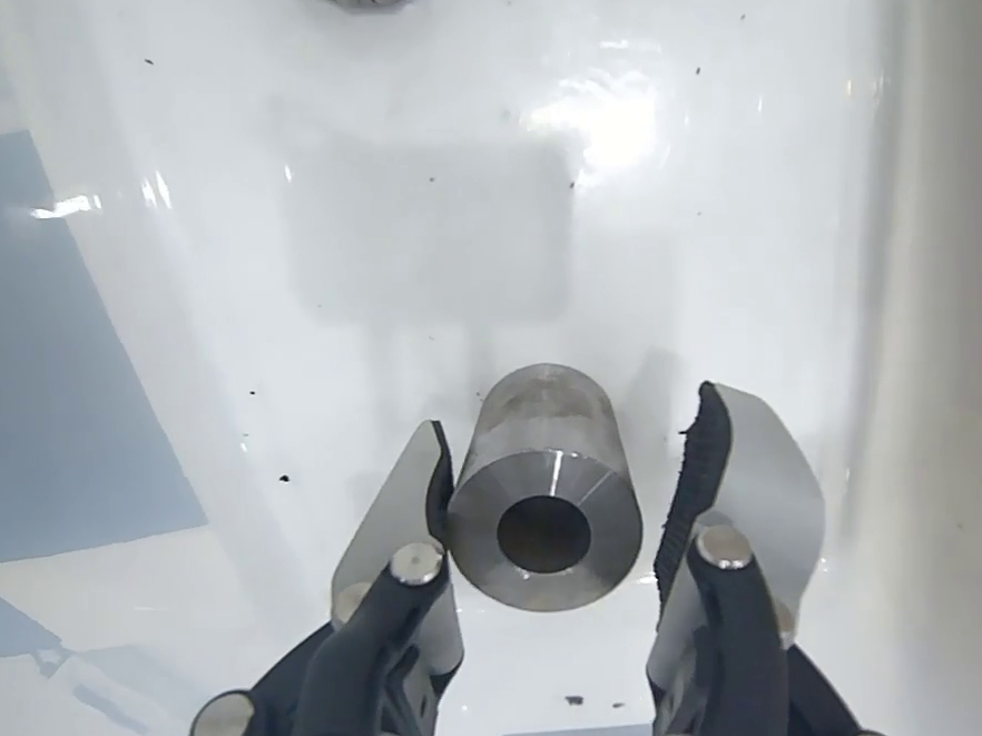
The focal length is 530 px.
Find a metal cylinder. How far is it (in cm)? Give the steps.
Location: (547, 524)
Opposite edges: (449, 513), (627, 468)
Size in the image = √((627 − 449)² + (513 − 468)²) = 184 px
Real size ≈ 3.4 cm
Depth = focal length × real size ÷ size in the image = 530 × 3.4 ÷ 184 = 9.8 cm
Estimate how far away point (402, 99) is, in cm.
11.5
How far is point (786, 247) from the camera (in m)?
0.13
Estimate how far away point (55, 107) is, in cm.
11.5
